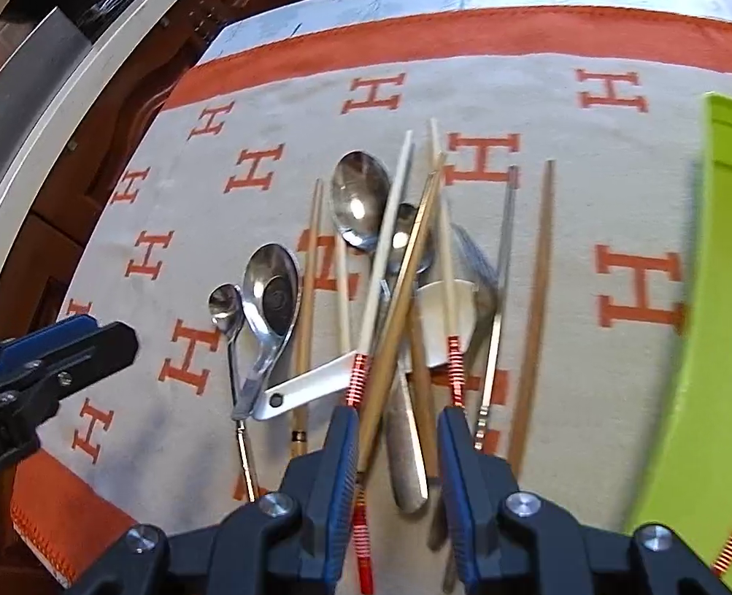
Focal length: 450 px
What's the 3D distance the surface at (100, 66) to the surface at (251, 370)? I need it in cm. 45.7 cm
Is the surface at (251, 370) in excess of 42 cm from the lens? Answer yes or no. no
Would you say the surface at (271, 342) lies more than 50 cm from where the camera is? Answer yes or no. no
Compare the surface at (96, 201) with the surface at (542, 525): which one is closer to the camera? the surface at (542, 525)
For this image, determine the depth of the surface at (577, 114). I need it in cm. 24.5 cm
